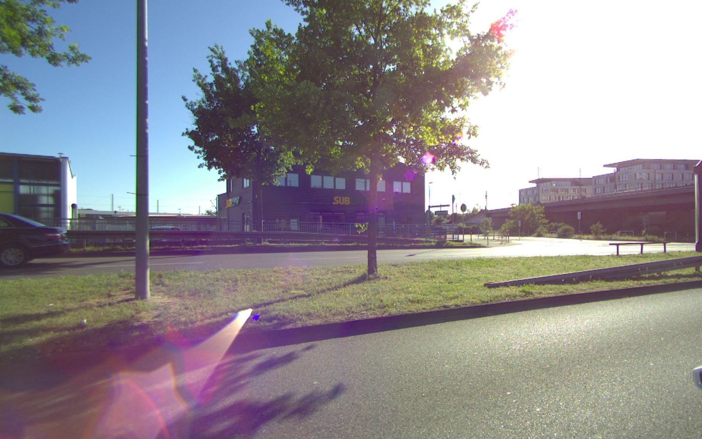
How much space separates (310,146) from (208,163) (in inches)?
418

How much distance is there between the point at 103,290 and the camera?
6.44 meters

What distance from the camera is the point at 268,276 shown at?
8443 mm

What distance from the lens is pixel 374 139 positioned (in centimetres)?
863

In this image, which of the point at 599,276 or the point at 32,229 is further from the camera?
the point at 32,229

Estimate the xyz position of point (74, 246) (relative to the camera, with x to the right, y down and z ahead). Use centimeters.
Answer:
(-809, 77, 1082)

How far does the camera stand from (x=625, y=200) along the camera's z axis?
62049mm

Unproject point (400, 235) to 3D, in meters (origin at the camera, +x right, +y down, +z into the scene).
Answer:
(3.35, 1.00, 24.85)

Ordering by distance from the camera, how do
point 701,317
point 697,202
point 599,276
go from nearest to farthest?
point 701,317
point 599,276
point 697,202

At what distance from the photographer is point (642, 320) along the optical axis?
5778 mm

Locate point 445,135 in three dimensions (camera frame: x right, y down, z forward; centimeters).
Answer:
(187, -159, 727)

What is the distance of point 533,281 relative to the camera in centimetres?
843

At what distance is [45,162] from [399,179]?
90.6 ft

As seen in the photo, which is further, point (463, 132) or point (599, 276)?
point (599, 276)

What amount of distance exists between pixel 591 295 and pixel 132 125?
30.4ft

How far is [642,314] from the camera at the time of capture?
6.18 metres

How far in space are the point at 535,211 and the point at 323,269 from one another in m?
73.2

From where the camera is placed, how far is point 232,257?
13.3m

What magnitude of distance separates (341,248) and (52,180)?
21487 millimetres

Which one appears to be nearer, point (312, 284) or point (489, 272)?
point (312, 284)

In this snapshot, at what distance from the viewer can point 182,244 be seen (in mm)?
15270

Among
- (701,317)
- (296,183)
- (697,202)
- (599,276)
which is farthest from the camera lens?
(296,183)

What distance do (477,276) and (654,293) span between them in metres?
3.78
